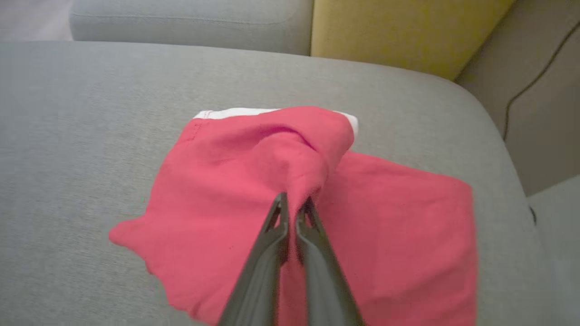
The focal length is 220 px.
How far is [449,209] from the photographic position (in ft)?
0.716

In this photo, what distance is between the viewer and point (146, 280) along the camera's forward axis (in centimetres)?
18.3

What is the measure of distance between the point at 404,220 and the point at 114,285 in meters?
0.261

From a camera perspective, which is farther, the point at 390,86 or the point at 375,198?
the point at 390,86

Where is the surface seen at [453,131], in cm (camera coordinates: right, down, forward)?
(20.5, -6.2, 27.9)

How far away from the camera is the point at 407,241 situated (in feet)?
0.667

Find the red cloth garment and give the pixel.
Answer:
[217, 180]

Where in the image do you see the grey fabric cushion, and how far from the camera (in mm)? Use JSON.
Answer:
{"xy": [91, 113], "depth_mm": 245}

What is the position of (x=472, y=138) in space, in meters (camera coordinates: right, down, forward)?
(0.227, -0.054, 0.275)

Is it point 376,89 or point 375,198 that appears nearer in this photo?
point 375,198

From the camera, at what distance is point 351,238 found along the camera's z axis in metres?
0.200

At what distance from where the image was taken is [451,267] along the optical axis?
191 mm

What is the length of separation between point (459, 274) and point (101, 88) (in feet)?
1.424

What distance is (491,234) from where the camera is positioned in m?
0.220

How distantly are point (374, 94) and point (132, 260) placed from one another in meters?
0.331

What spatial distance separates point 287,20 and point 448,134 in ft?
1.124

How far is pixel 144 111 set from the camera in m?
0.251

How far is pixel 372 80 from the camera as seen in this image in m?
0.319

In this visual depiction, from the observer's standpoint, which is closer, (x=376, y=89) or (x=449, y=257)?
(x=449, y=257)
